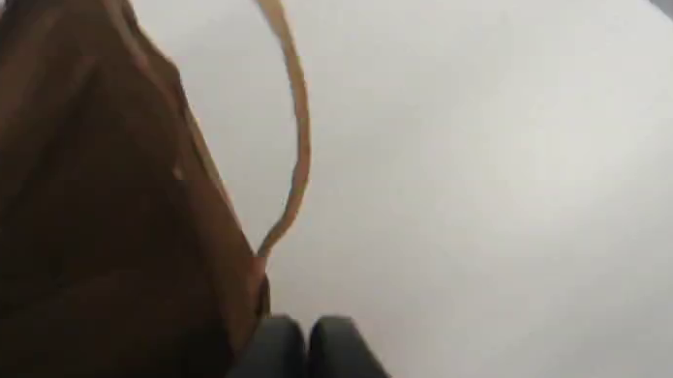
The camera sees the surface at 508,164 at a depth of 51cm.
From the surface at 471,95 to the surface at 603,161 it is 9cm.
The surface at 291,47 lies at roughly 55cm from the camera.
In camera coordinates, the surface at 603,161 has a depth of 51cm.
